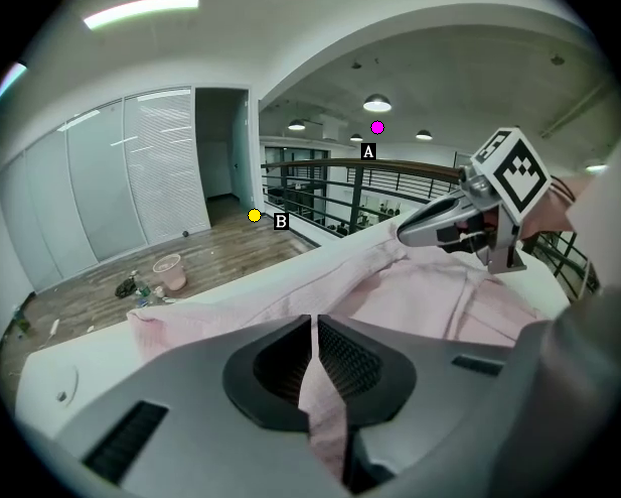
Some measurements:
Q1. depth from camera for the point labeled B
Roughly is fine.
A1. 10 feet

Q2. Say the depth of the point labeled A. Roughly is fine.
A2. 16 feet

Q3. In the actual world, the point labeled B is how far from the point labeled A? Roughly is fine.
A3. 21 feet

